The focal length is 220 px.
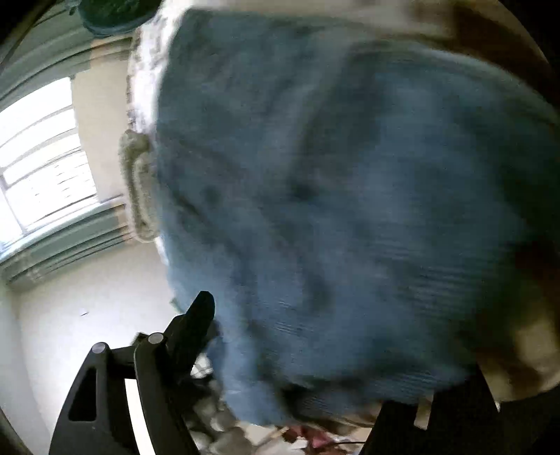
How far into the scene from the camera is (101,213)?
1631 millimetres

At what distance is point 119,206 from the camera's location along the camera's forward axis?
171.5cm

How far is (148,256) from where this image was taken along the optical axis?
2.165 metres

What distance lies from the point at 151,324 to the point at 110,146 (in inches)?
64.56

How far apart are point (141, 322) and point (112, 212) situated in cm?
110.6

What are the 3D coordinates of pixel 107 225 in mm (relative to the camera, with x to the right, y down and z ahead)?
(-1672, -117, 1642)

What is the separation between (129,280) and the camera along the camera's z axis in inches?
74.85

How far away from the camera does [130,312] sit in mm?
1682

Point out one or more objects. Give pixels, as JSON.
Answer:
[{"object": "bright window", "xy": [42, 168]}, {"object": "denim", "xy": [332, 196]}]

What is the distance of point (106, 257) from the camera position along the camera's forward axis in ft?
6.025

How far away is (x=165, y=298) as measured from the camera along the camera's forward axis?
6.250 ft

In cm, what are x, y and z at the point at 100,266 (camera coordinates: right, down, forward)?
(-202.6, 33.4, 185.8)

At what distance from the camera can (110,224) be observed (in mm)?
1655

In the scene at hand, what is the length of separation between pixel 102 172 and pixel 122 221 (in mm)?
546

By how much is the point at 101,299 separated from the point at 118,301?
237 mm
